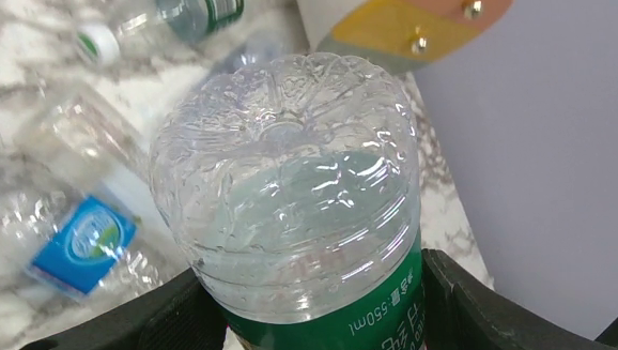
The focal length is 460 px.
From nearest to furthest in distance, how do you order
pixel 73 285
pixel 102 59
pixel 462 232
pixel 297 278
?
pixel 297 278
pixel 73 285
pixel 102 59
pixel 462 232

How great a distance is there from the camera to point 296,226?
0.09 m

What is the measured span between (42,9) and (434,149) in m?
0.58

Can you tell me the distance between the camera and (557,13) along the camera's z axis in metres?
0.68

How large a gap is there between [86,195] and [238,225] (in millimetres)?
290

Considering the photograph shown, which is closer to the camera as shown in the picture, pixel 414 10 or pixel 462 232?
pixel 414 10

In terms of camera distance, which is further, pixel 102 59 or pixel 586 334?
pixel 586 334

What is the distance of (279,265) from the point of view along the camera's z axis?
0.09 meters

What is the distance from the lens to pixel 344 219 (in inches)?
3.51

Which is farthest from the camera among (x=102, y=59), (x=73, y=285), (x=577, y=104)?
(x=577, y=104)

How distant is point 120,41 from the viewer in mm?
406

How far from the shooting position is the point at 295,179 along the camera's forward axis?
8.8cm

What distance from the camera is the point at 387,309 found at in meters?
0.10

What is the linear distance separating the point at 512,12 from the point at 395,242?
0.75m

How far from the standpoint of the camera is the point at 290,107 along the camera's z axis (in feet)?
0.34

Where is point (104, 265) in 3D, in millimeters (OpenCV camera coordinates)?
(-133, 60, 310)

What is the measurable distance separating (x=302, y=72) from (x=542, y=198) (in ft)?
2.42

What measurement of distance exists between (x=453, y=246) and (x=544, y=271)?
17.9cm

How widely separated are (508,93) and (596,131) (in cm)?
14.7

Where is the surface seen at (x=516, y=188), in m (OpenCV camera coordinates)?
(0.355, 0.023, 0.761)

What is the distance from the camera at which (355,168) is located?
3.51 inches

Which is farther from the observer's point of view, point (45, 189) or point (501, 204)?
point (501, 204)

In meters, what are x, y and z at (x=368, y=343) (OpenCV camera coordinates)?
(0.014, 0.039, 0.105)
